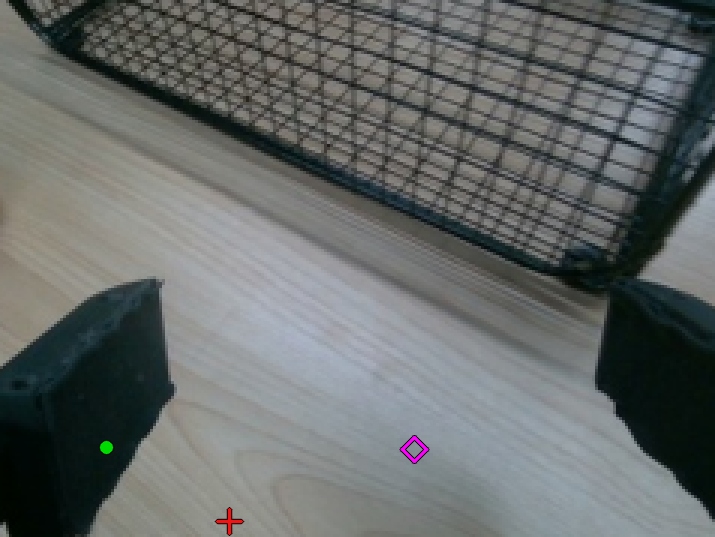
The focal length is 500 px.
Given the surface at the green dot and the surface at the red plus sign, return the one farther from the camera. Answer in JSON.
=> {"value": "surface at the red plus sign"}
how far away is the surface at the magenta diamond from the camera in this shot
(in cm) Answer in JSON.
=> {"value_cm": 15}
